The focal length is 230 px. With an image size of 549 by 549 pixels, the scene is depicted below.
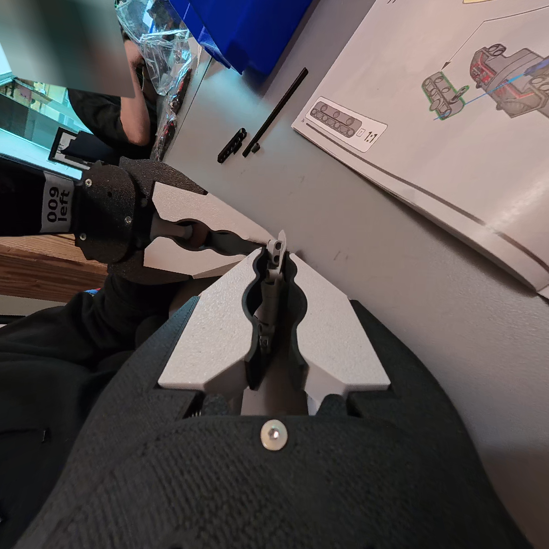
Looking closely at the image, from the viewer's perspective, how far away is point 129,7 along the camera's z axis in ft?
1.813

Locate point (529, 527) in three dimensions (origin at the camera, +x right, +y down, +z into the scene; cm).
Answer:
(7.2, 7.1, 6.5)

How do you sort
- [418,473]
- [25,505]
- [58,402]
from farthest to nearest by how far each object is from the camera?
[58,402], [25,505], [418,473]

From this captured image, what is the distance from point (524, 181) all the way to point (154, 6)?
91.8 cm

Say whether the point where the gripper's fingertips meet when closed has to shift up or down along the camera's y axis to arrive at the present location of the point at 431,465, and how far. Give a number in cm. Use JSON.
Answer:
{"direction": "down", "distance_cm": 5.2}

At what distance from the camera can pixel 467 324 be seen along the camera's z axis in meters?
0.085

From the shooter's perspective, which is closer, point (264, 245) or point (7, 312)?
point (264, 245)

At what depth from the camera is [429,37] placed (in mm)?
123

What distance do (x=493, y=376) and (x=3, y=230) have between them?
0.771ft

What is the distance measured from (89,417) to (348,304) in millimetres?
85

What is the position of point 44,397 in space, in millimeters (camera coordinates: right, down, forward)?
(-257, 137, 257)

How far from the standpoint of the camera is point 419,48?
0.125 metres

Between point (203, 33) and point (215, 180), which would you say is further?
point (203, 33)

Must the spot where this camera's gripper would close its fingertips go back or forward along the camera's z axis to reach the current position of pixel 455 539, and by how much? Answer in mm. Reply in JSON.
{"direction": "back", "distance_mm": 115}

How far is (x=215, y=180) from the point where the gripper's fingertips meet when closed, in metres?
0.204

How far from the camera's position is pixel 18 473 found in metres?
0.213

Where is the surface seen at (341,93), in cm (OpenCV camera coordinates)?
(4.7, -12.8, 16.3)

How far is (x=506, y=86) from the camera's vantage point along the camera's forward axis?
0.278 ft

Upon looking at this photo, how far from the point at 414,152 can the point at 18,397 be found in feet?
1.398

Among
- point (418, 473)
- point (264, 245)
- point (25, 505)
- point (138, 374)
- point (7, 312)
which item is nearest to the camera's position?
point (418, 473)

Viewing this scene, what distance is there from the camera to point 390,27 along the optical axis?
0.475 feet

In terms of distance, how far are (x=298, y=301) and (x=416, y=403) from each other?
0.053 metres

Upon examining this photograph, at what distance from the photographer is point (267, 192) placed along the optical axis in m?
0.206

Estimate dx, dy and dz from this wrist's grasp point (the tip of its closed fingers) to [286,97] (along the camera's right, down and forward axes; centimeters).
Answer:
(1.2, -15.3, 6.4)

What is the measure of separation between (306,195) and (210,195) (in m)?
0.069

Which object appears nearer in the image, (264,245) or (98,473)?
(98,473)

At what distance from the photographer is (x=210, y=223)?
16.2 cm
